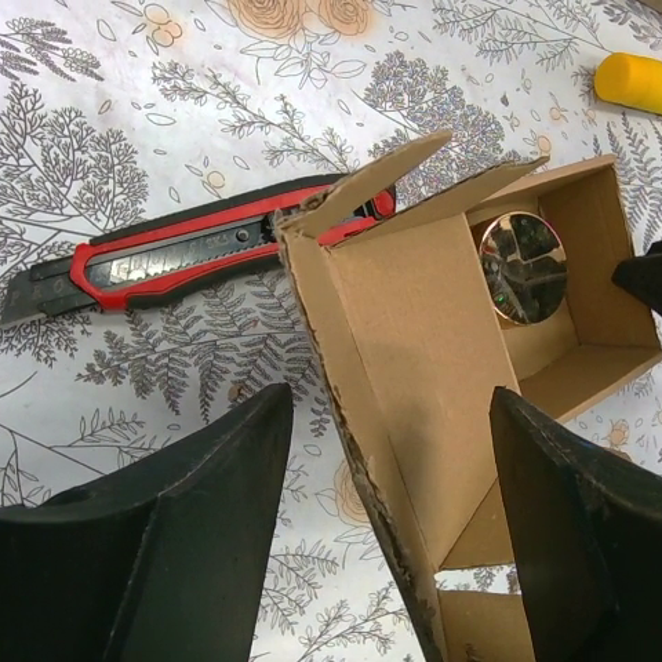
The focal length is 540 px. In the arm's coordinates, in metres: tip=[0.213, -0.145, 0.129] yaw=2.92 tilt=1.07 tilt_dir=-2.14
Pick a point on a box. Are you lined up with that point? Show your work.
Box: at (411, 344)
Going straight down, the gripper lands at: (390, 401)
Offset right in the picture: about 0.013 m
Offset up in the picture: about 0.017 m
Picture right, in the arm's axes = (cos(yaw), sin(yaw)) = (cos(2.92), sin(2.92)) = (-0.976, 0.220)
Picture up, in the arm's axes = (-sin(yaw), cos(yaw)) = (-0.220, -0.976)
Move = offset right * picture right + offset up * picture up = 0.013 * (-0.976, 0.220) + 0.017 * (-0.220, -0.976) = (-0.016, -0.014) m
Target = tip + move = (0.213, -0.145) + (-0.016, -0.014) = (0.197, -0.159) m
Distance to move = sqrt((-0.016)^2 + (-0.014)^2) = 0.021 m
Lined up (within 0.02 m)? 0.021 >= 0.02, so no
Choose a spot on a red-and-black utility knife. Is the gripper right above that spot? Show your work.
Red-and-black utility knife: at (145, 265)
Going straight down, the gripper lands at: (390, 401)
Offset right in the picture: about -0.053 m
Offset up in the picture: about 0.050 m
Picture right, in the arm's axes = (cos(yaw), sin(yaw)) = (cos(2.92), sin(2.92)) = (-0.976, 0.220)
Picture up, in the arm's axes = (-sin(yaw), cos(yaw)) = (-0.220, -0.976)
Move = offset right * picture right + offset up * picture up = -0.053 * (-0.976, 0.220) + 0.050 * (-0.220, -0.976) = (0.041, -0.060) m
Target = tip + move = (0.213, -0.145) + (0.041, -0.060) = (0.254, -0.205) m
Distance to move = sqrt(0.041^2 + (-0.060)^2) = 0.073 m
Lined up (within 0.02 m)? 0.073 >= 0.02, so no
